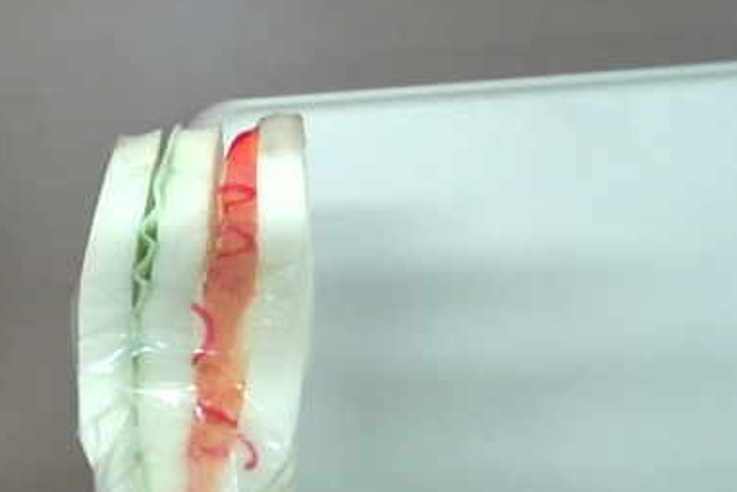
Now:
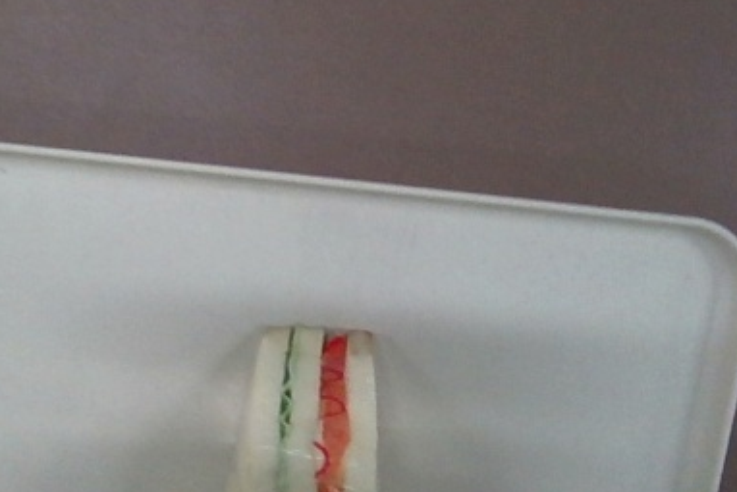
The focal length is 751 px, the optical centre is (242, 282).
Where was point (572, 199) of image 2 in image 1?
out of view
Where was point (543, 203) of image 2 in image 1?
[734, 66]
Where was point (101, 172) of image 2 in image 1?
[364, 107]
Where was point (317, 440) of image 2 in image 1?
moved
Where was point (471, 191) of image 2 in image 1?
[672, 68]
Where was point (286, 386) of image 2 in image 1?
moved
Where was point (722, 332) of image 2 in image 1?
out of view
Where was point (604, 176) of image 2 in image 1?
out of view
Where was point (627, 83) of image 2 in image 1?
out of view
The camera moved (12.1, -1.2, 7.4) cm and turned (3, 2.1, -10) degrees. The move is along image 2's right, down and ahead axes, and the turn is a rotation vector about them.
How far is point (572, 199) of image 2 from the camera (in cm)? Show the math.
Match in image 1: out of view, so can't triangulate
Estimated depth ≈ 31.7 cm
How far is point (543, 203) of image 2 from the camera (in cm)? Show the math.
Match in image 1: (734, 66)
Lens distortion: small
Corrected for the turn = (734, 66) rotated by (-3, -2.1, 10) degrees = (716, 195)
Disparity in x = 716 - 543 = 173 px
Pixels from centre = 716 - 242 = 474 px
Depth = (focal length · move right - pixels from centre · move ahead) / disparity = (751 · 12.1 - 474 · 7.4) / 173 = (9087.1 - 3507.6) / 173 = 5579.5 / 173 = 32.3 cm
